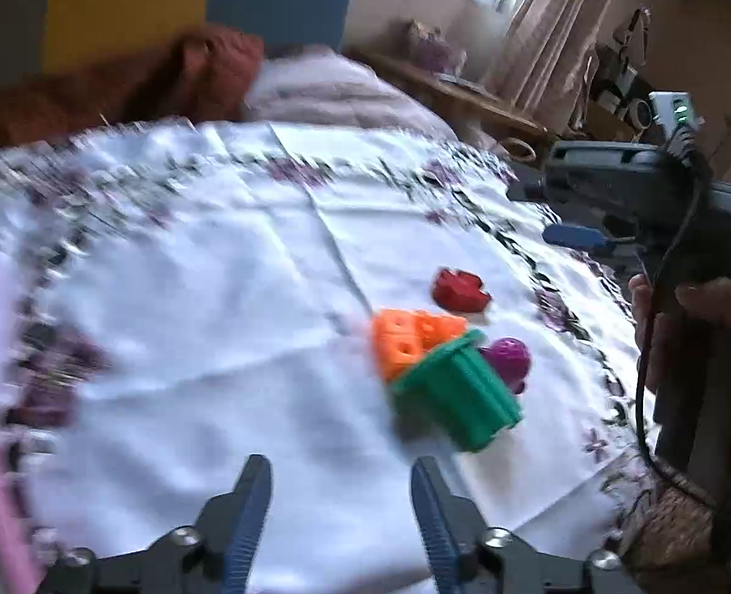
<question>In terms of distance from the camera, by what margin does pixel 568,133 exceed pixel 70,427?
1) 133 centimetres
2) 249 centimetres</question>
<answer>1</answer>
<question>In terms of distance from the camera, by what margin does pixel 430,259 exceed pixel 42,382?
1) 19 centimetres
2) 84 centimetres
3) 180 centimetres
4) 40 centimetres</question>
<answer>1</answer>
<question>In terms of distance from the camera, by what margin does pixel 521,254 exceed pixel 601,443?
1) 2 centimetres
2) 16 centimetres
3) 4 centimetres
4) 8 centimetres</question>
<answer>2</answer>
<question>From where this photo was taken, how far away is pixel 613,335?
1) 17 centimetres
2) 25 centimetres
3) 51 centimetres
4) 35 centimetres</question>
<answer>4</answer>
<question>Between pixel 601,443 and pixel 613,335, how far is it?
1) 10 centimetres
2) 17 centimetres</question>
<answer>2</answer>
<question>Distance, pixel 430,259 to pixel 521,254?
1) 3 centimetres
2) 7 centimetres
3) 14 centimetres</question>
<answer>3</answer>
